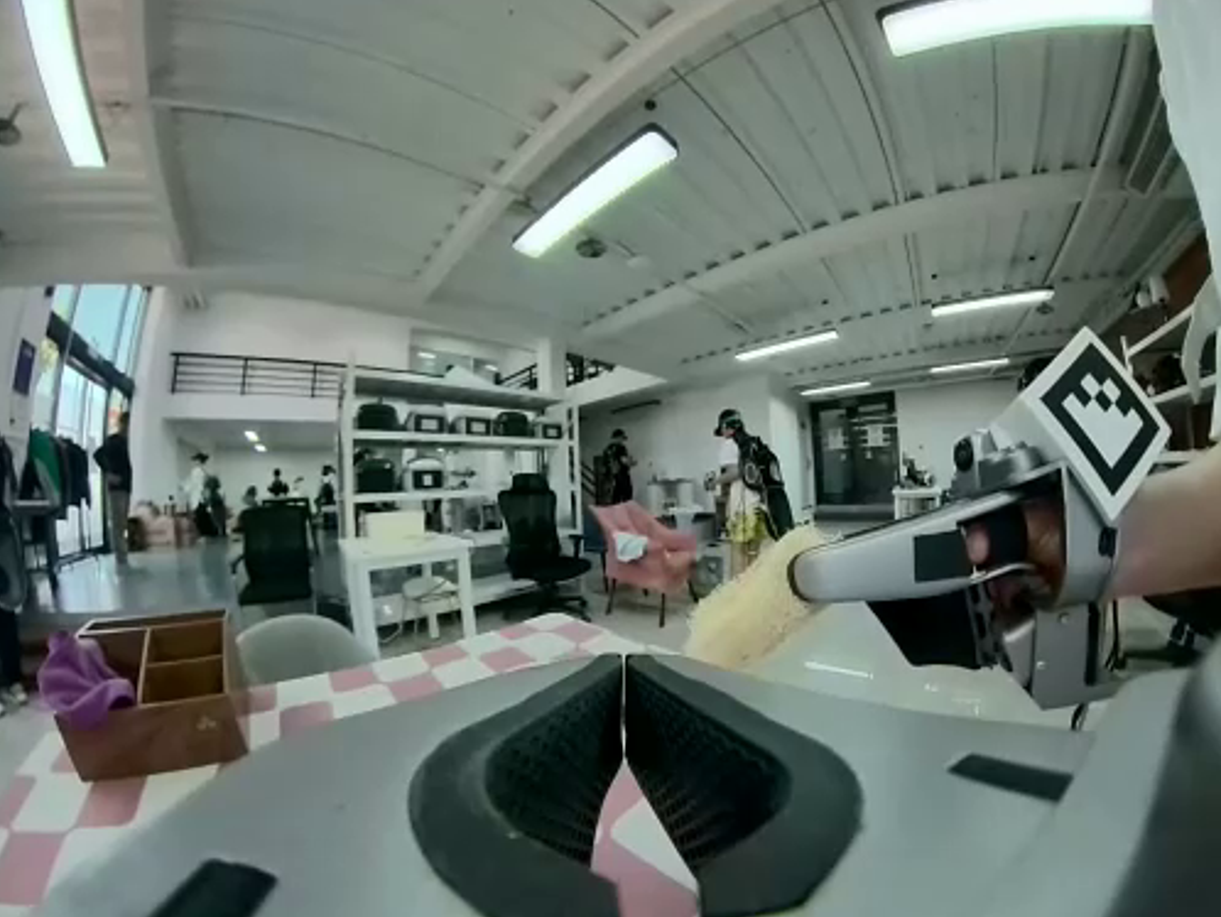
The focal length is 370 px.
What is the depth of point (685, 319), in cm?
402.5
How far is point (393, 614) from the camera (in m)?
2.258
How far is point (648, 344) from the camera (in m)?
4.732
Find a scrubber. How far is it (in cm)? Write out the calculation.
Pixel: (756, 614)
Endpoints: (737, 574), (789, 633)
Size in the image = √((789 - 737)² + (633 - 574)²) = 79 px
Actual size ≈ 3.9 cm
Depth = focal length × actual size / size in the image = 370 × 3.9 / 79 = 18.3 cm
